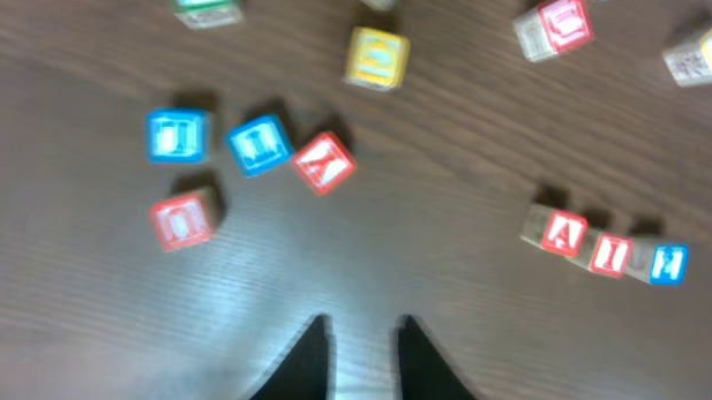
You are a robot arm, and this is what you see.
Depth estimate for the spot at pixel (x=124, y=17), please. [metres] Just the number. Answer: 0.24
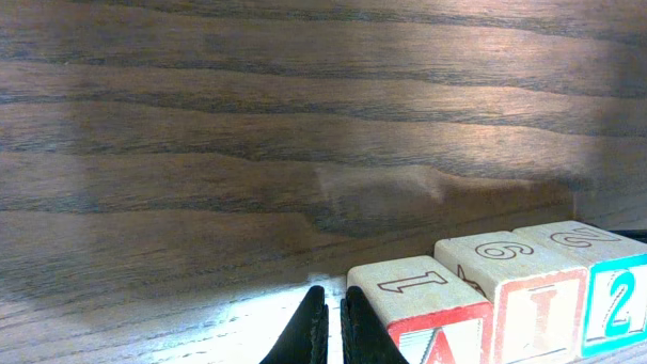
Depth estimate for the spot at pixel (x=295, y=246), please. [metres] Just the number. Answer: 0.10
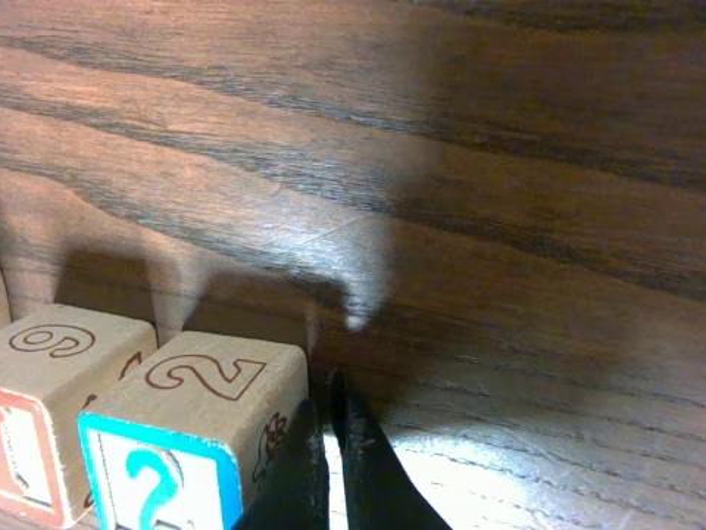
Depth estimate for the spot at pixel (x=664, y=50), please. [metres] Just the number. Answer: 0.07
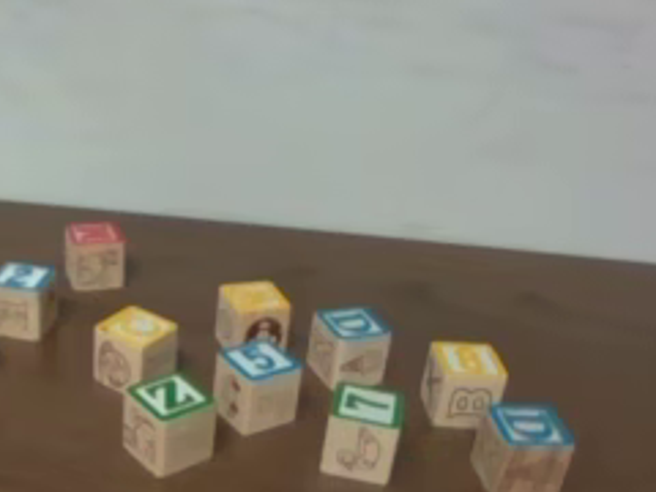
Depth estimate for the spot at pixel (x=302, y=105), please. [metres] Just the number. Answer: 0.60
